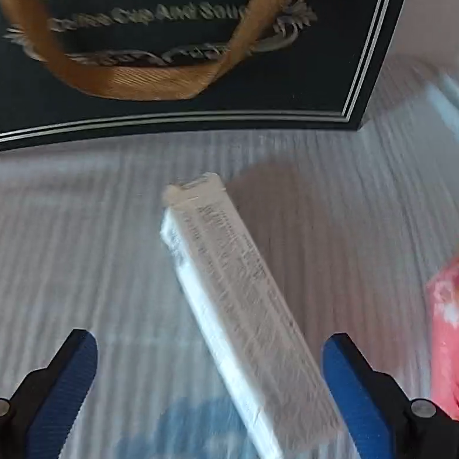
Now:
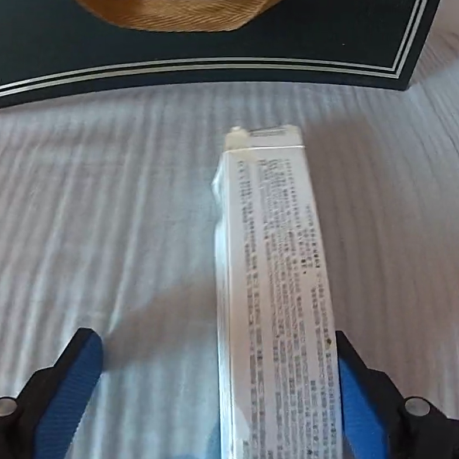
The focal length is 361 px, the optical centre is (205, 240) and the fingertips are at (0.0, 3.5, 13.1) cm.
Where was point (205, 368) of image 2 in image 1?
[158, 372]
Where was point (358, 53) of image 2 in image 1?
[309, 102]
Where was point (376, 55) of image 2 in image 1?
[326, 102]
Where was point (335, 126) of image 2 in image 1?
[282, 169]
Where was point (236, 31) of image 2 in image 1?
[191, 99]
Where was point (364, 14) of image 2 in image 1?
[311, 69]
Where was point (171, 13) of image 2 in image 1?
[136, 83]
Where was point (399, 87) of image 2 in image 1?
[350, 128]
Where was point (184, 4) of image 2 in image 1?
[147, 75]
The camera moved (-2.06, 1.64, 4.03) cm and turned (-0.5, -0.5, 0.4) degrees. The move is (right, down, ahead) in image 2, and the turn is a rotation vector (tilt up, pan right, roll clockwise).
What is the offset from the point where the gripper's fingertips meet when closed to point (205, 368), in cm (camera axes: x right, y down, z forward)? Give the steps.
Same point in image 1: (158, 372)
Lens distortion: too large to triangulate
Estimated depth ≈ 11.8 cm
Right of the camera ≈ 0.0 cm
Down from the camera ≈ 4.4 cm
From the fingertips = (right, down, depth) - fingertips = (0.0, 4.4, 11.8) - (0.0, 3.5, 13.1) = (0.0, 0.9, -1.3) cm
Between the fingers? yes
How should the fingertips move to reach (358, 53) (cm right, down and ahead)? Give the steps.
Same point in image 1: (309, 102)
Lens distortion: too large to triangulate
Estimated depth ≈ 17.7 cm
Right of the camera ≈ 9.0 cm
Down from the camera ≈ -10.9 cm
From the fingertips = (right, down, depth) - fingertips = (9.0, -10.9, 17.7) - (0.0, 3.5, 13.1) = (9.0, -14.4, 4.6) cm
Between the fingers? no
